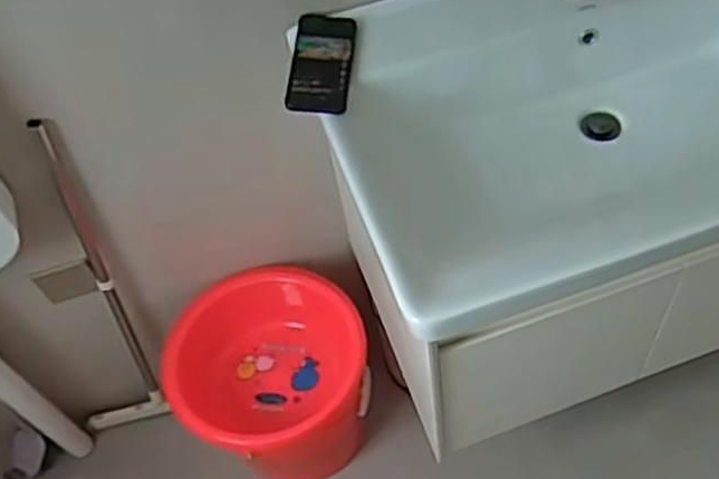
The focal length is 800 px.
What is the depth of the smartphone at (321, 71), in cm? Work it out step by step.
Edges: (329, 15), (314, 113)
Real span across the view ≈ 12.9 cm
Span in pixels = √((329 − 314)² + (113 − 15)²) = 99 px
Depth = focal length × real span ÷ span in pixels = 800 × 12.9 ÷ 99 = 104.2 cm
